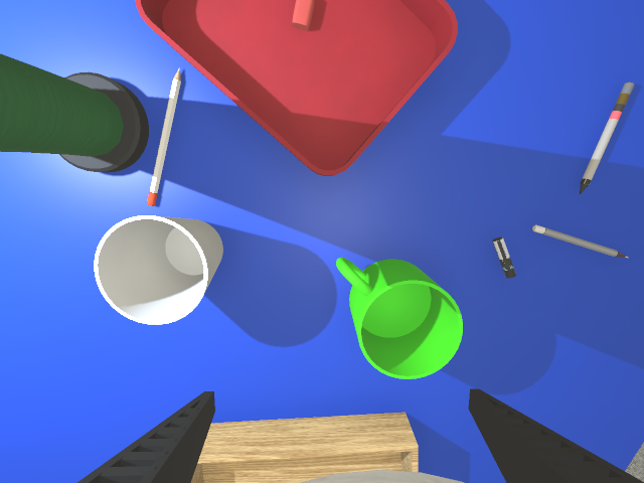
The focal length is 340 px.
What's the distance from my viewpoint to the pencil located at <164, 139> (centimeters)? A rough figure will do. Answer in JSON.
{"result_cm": 34}

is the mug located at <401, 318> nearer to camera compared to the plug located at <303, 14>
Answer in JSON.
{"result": false}

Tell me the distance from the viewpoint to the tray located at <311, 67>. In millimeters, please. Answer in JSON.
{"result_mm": 331}

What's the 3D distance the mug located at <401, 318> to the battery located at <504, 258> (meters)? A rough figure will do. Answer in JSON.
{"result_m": 0.12}

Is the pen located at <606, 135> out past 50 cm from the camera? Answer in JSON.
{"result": false}

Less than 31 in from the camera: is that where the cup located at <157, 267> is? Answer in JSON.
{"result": true}

